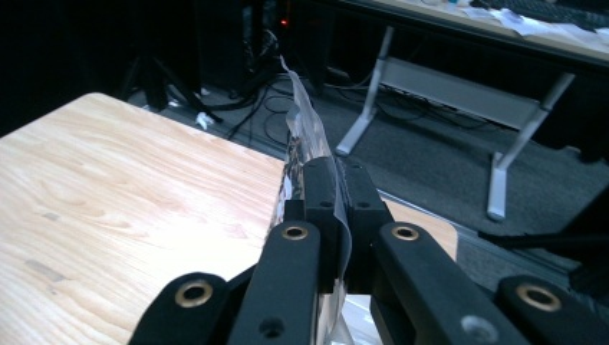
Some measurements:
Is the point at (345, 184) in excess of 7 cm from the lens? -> yes
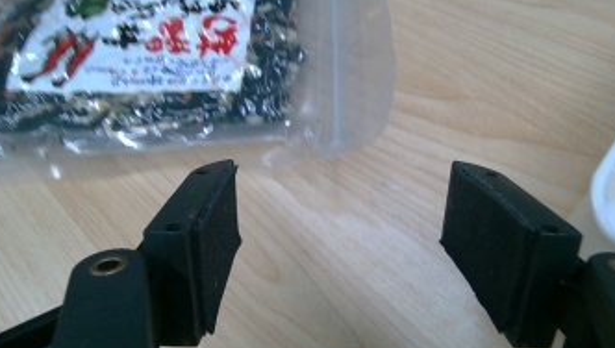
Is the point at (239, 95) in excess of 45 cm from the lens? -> no
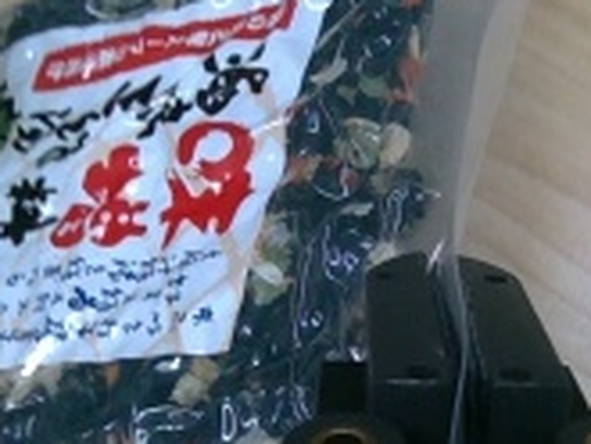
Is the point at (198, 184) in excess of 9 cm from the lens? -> yes
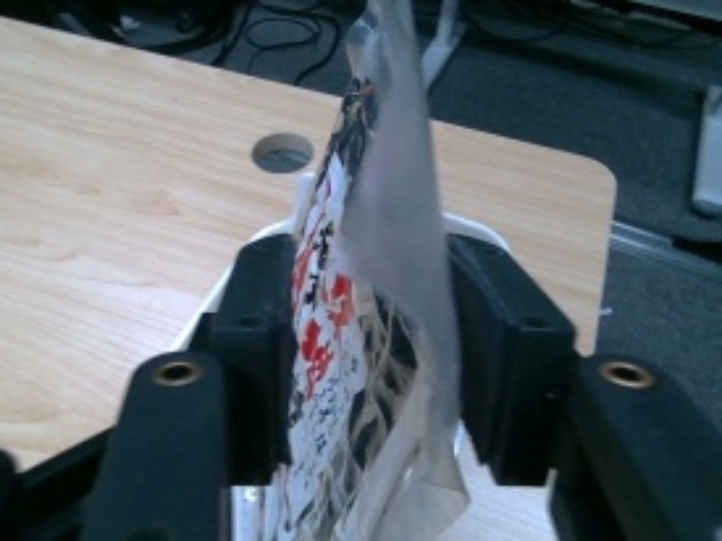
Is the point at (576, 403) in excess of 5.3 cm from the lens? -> yes
